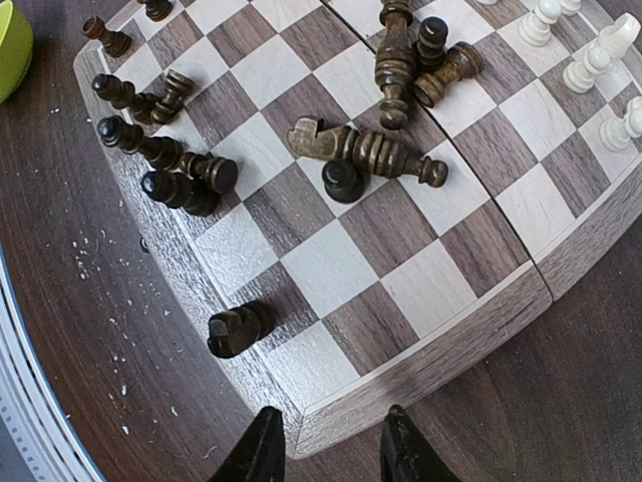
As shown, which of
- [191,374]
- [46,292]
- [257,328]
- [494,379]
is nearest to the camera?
[257,328]

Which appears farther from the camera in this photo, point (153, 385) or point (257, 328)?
point (153, 385)

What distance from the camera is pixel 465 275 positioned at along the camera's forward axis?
0.429ft

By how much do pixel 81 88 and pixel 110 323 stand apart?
6.09 inches

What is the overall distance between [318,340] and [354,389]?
0.03m

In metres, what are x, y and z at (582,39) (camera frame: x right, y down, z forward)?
(0.136, -0.105, 0.123)

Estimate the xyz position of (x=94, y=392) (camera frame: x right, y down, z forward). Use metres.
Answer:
(-0.165, 0.110, 0.188)

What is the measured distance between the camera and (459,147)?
0.13 metres

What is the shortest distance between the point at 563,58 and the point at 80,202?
302mm

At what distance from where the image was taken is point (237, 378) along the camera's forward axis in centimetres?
14.5

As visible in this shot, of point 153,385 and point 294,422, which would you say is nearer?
point 294,422

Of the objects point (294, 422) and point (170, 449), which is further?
point (170, 449)

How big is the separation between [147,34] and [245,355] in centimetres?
18.9

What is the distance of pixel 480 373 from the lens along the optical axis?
5.98 inches

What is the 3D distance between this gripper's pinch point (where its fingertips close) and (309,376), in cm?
4.9

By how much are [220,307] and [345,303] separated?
5.7cm

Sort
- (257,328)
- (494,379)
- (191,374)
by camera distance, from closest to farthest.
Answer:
(257,328) < (494,379) < (191,374)

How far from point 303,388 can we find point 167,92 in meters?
0.15

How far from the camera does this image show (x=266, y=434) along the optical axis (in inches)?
3.01

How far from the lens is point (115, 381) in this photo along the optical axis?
0.605ft

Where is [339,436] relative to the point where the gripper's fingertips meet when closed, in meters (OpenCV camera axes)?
(0.005, 0.035, 0.045)

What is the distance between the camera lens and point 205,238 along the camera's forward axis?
0.489 feet

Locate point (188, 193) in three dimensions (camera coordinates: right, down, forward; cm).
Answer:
(-5.4, -1.8, 12.5)

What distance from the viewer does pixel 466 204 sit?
0.431 ft

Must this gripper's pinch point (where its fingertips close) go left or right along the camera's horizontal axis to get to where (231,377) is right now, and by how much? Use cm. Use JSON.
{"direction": "left", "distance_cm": 4.6}

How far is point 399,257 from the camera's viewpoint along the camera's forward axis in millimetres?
135

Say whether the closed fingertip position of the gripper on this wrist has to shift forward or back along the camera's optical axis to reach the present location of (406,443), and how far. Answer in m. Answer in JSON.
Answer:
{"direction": "back", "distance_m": 0.023}
